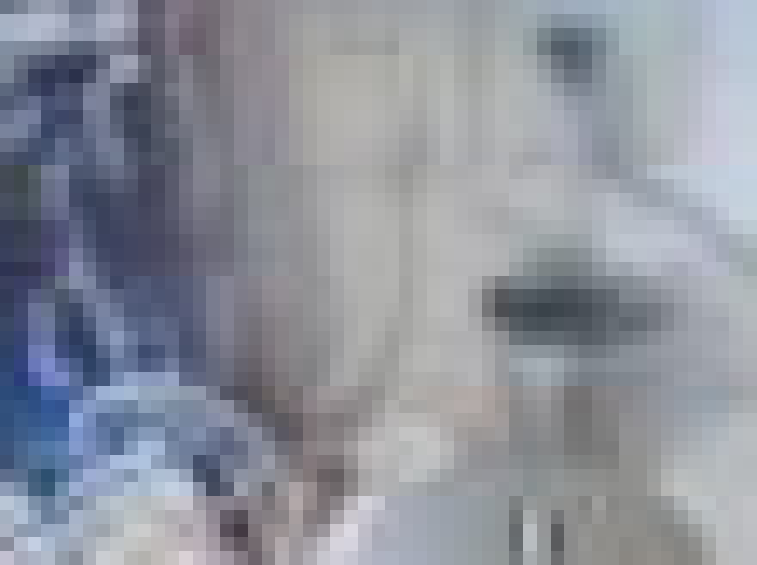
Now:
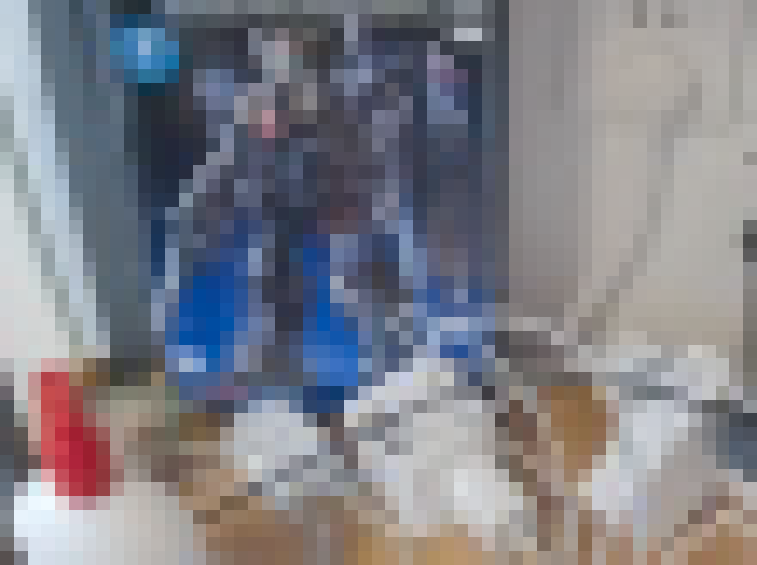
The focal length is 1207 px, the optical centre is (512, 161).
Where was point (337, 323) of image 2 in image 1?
[48, 401]
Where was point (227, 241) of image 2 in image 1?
out of view
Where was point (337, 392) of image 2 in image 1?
[60, 477]
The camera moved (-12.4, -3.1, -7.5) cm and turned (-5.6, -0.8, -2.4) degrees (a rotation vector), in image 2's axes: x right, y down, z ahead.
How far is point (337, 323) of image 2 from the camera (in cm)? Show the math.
Same point in image 1: (48, 401)
Lens distortion: too large to triangulate
Depth by eye ≈ 63.1 cm
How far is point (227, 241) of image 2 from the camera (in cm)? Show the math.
Same point in image 1: out of view, so can't triangulate
Depth by eye ≈ 60.4 cm
